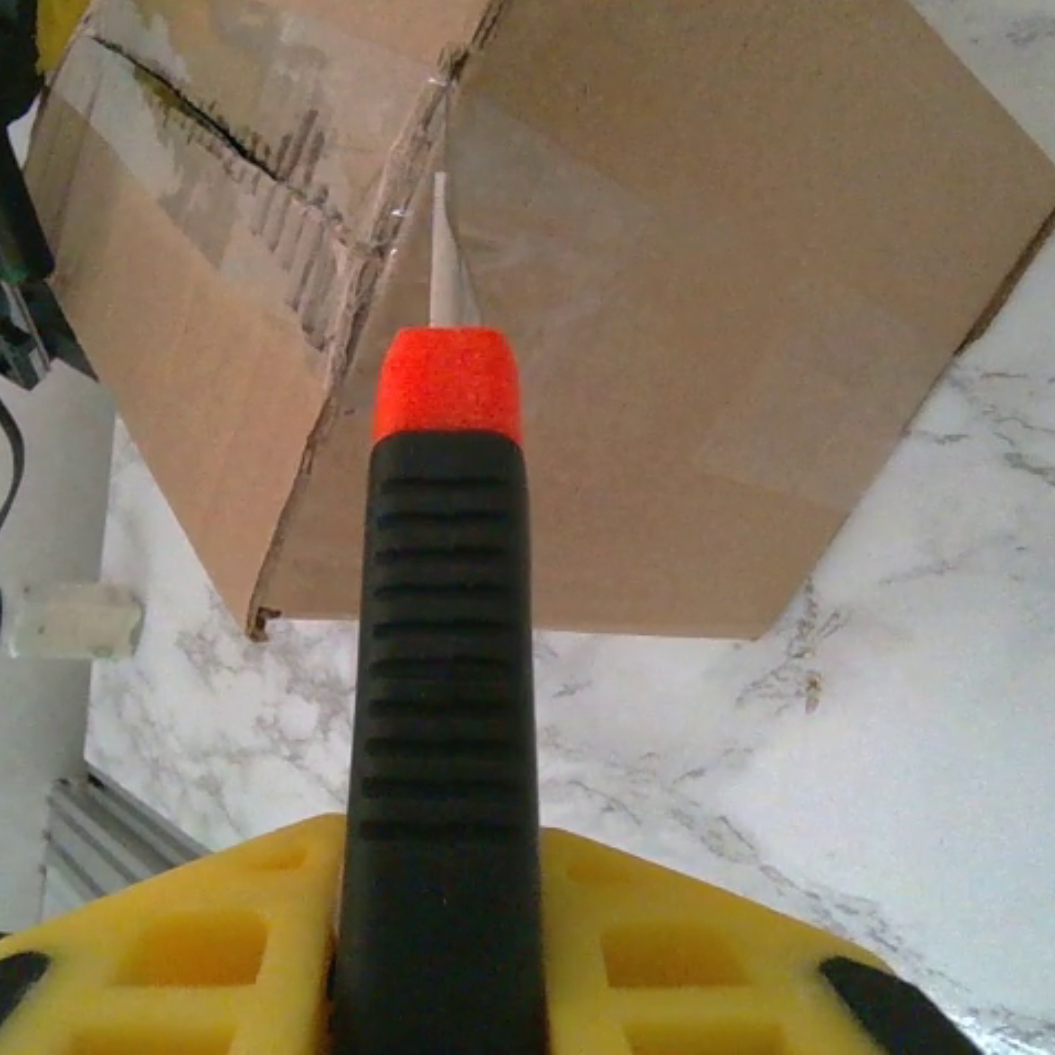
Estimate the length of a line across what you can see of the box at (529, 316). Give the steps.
Physical size ≈ 22.9 cm
Opposite edges: (71, 316), (989, 316)
Size in the image = 989 - 71 = 918 px
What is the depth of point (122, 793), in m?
0.64
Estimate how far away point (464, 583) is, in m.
0.07
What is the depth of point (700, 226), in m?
0.14
